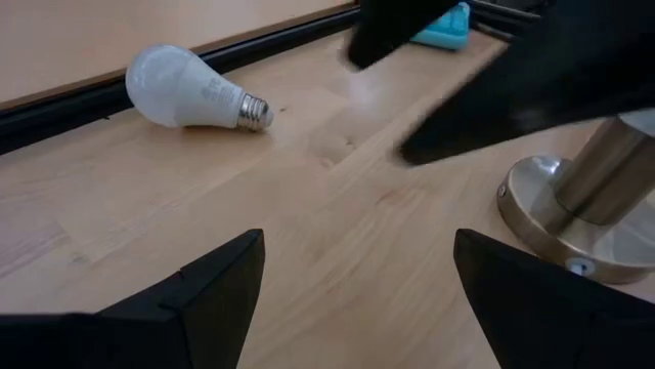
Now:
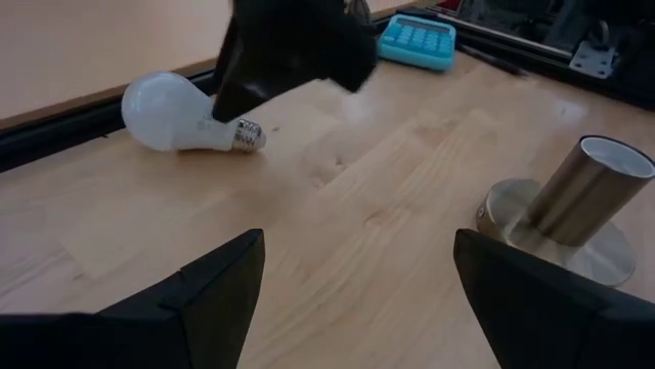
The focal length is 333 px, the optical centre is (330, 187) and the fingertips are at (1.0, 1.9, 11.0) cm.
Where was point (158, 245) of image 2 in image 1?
[162, 227]
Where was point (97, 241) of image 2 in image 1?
[99, 223]
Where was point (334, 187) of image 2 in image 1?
[344, 167]
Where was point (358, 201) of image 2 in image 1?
[370, 181]
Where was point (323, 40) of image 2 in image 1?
out of view
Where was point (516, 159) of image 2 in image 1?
[538, 137]
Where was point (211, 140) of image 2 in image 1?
[216, 116]
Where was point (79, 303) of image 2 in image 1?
[79, 288]
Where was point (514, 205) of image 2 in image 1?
[539, 183]
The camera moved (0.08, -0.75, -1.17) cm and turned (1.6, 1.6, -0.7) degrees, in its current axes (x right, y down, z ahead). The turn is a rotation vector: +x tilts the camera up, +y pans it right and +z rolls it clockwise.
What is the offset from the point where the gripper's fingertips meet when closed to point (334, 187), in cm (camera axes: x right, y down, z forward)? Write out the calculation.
Match in image 1: (344, 167)
Lens distortion: small
Corrected for the turn = (344, 167) rotated by (-1.6, -1.6, 0.7) degrees = (335, 176)
Disparity in y = 176 - 187 = -11 px
Pixels from centre = 176 - 187 = -11 px
Depth = (focal length * move down - pixels from centre * move ahead) / disparity = (333 * (-0.75) - (-11) * (-1.17)) / (-11) = (-249.75 - 12.87) / (-11) = -262.62 / (-11) = 23.9 cm
Right of the camera = (x - centre x) * depth / focal length = (334 - 330) * 23.9 / 333 = 0.3 cm
Down from the camera = (y - centre y) * depth / focal length = (187 - 187) * 23.9 / 333 = 0.0 cm
From the fingertips = (right, down, depth) - fingertips = (0.3, 0.0, 23.9) - (1.0, 1.9, 11.0) = (-0.7, -1.9, 12.9) cm
Is that point where the fingertips would close? no
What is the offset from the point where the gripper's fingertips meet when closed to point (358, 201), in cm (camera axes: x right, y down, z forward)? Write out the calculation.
Match in image 1: (370, 181)
Lens distortion: small
Corrected for the turn = (370, 181) rotated by (-1.6, -1.6, 0.7) degrees = (361, 191)
Disparity in y = 191 - 201 = -10 px
Pixels from centre = 191 - 187 = 4 px
Depth = (focal length * move down - pixels from centre * move ahead) / disparity = (333 * (-0.75) - 4 * (-1.17)) / (-10) = (-249.75 - (-4.68)) / (-10) = -245.07 / (-10) = 24.5 cm
Right of the camera = (x - centre x) * depth / focal length = (358 - 330) * 24.5 / 333 = 2.1 cm
Down from the camera = (y - centre y) * depth / focal length = (201 - 187) * 24.5 / 333 = 1.0 cm
From the fingertips = (right, down, depth) - fingertips = (2.1, 1.0, 24.5) - (1.0, 1.9, 11.0) = (1.1, -0.9, 13.5) cm
Is that point where the fingertips would close? no
